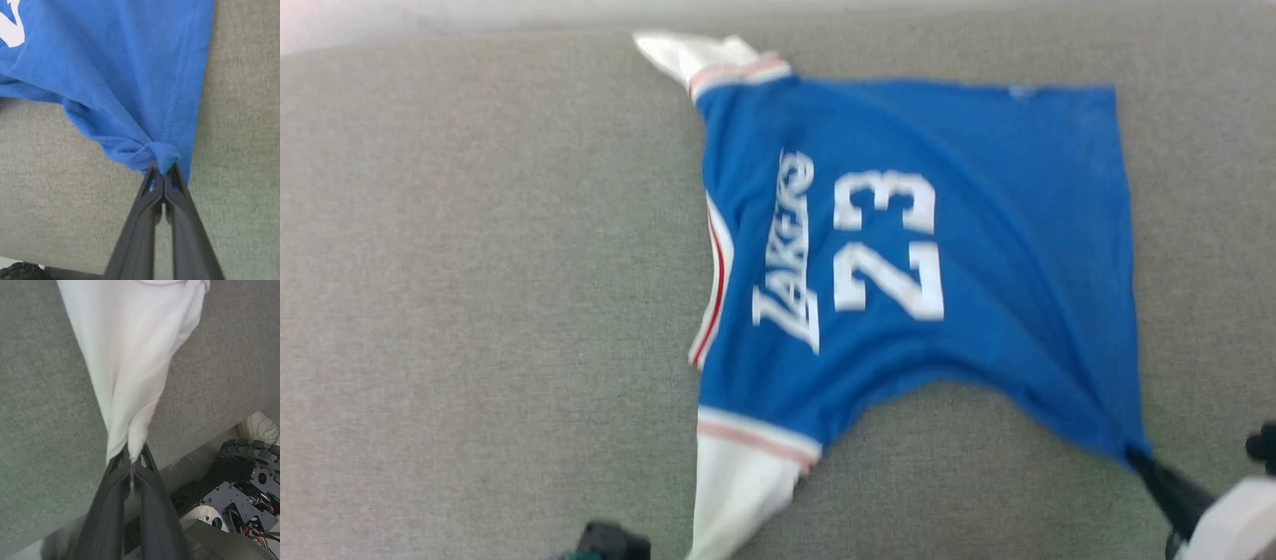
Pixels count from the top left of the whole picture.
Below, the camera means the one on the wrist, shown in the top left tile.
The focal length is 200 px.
<question>What's the distance between the blue cloth @ [133, 77] and pixel [72, 123]?</question>
<answer>0.052 m</answer>
<question>What's the as-the-crow-flies distance from pixel [94, 148] to pixel [156, 78]?</question>
<answer>0.067 m</answer>
<question>Compute the norm of the vector from pixel [40, 24] to pixel [248, 47].</question>
<answer>0.140 m</answer>
<question>Straight-line distance, pixel [42, 68] to pixel [39, 36]?</question>
<answer>0.023 m</answer>
<question>The blue cloth @ [133, 77] is how far from the camera?</question>
<answer>0.132 m</answer>
